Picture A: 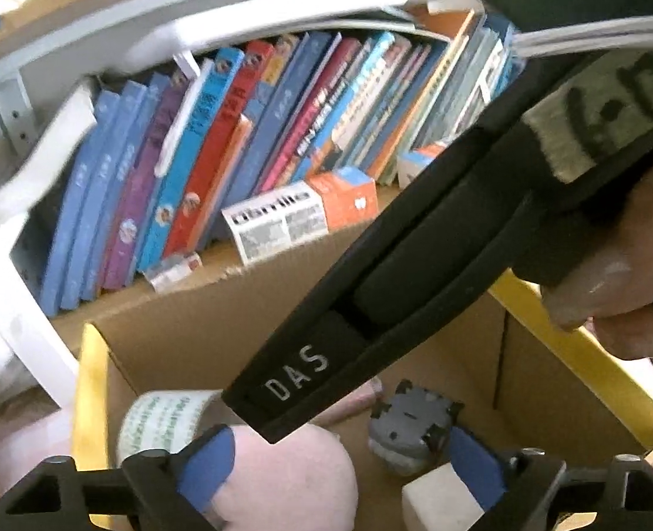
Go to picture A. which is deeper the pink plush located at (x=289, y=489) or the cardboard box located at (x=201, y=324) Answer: Comparing the cardboard box located at (x=201, y=324) and the pink plush located at (x=289, y=489), the more distant object is the cardboard box.
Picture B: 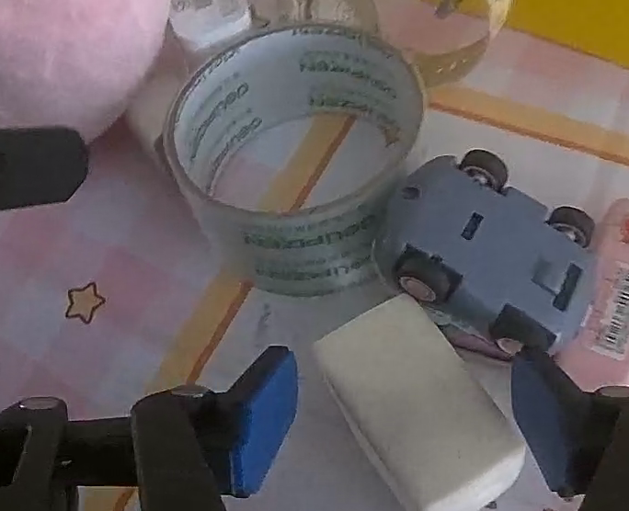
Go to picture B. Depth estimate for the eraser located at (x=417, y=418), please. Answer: The camera's distance to the eraser located at (x=417, y=418) comes out to 6.1 inches.
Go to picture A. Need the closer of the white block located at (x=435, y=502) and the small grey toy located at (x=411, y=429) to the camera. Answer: Between the white block located at (x=435, y=502) and the small grey toy located at (x=411, y=429), the one more in the foreground is the white block.
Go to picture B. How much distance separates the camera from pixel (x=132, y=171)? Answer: The distance from the camera to pixel (x=132, y=171) is 10.3 inches.
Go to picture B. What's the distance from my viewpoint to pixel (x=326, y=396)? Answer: Pixel (x=326, y=396) is at a depth of 8.0 inches.
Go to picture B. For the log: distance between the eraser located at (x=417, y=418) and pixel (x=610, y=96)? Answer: The Euclidean distance from the eraser located at (x=417, y=418) to pixel (x=610, y=96) measures 6.3 inches.
